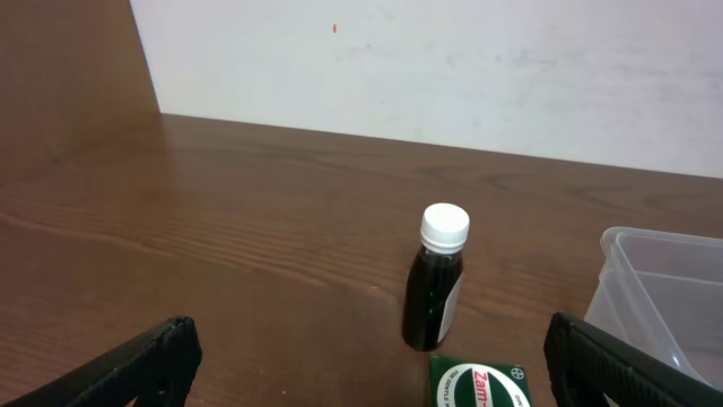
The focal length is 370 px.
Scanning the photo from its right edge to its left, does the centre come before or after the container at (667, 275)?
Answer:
After.
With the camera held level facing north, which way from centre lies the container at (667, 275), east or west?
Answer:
East.
